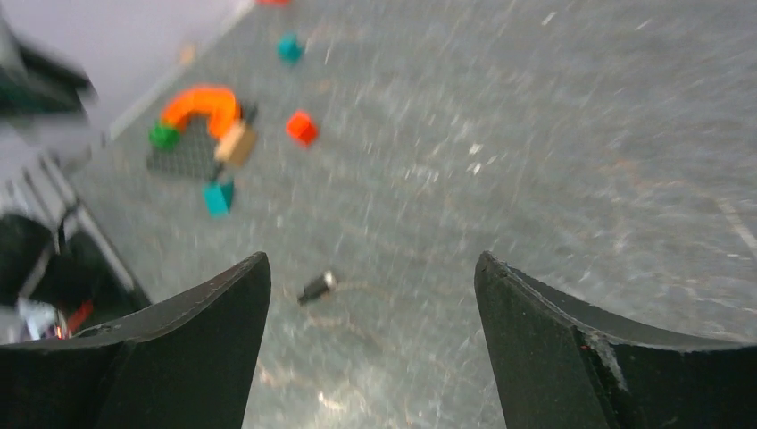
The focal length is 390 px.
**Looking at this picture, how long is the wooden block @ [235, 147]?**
5.5 centimeters

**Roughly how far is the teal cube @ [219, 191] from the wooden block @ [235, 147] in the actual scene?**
6.3 centimeters

